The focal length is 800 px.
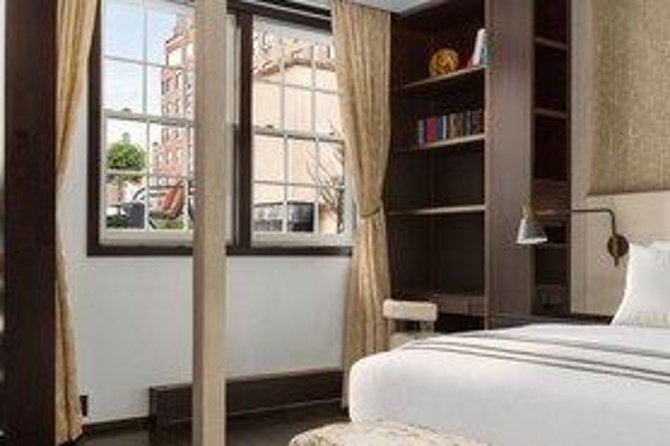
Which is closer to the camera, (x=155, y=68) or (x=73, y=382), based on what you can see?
(x=73, y=382)

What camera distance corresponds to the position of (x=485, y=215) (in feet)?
16.6

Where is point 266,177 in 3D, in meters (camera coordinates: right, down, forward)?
(-0.45, -0.29, 5.30)

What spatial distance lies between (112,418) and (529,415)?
2.83 metres

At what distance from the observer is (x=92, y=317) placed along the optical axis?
4.41m

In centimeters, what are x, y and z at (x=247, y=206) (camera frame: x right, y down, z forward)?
(-57, -10, 514)

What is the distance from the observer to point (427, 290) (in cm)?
580

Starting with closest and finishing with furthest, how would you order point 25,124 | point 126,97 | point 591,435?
point 591,435 < point 25,124 < point 126,97

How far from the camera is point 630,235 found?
450 centimetres

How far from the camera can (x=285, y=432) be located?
4411 millimetres

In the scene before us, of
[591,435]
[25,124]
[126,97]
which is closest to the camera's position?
[591,435]

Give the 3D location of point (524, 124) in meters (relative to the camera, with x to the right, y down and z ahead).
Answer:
(1.11, -0.57, 4.75)

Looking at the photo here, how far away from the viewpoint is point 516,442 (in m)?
2.36

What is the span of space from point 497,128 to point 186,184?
193 centimetres

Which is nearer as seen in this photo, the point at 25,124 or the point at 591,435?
the point at 591,435

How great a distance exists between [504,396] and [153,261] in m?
2.76

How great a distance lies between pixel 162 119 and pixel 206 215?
5.56ft

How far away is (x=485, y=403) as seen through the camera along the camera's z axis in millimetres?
2473

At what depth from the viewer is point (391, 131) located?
573cm

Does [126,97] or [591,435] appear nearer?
[591,435]

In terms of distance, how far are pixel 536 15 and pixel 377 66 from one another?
45.9 inches

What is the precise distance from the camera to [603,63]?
480cm

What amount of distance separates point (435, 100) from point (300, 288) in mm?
1718
